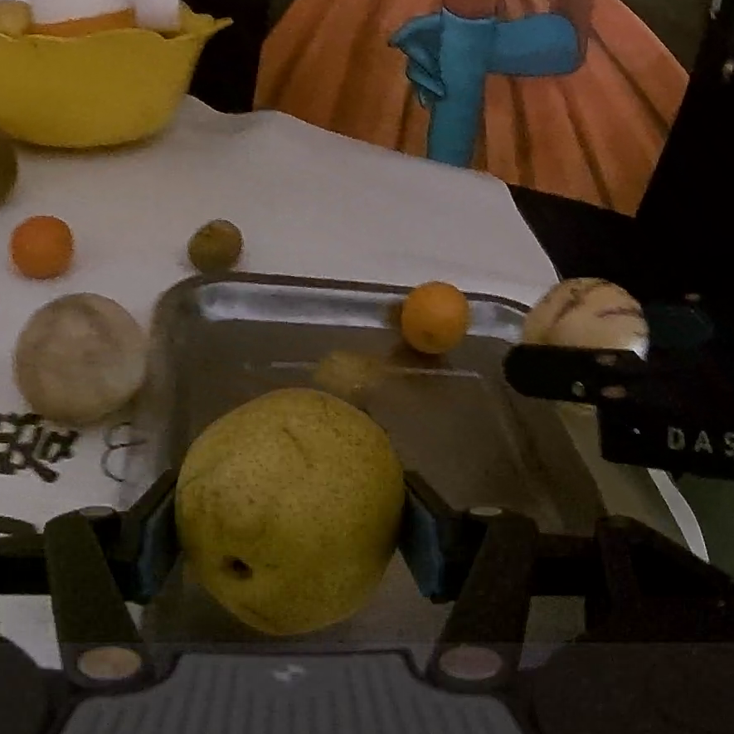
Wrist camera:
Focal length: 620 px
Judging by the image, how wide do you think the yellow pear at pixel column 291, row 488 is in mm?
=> 48 mm
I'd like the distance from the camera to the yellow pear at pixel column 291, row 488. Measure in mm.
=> 113 mm
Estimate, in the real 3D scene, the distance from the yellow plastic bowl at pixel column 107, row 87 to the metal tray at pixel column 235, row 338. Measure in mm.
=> 218 mm
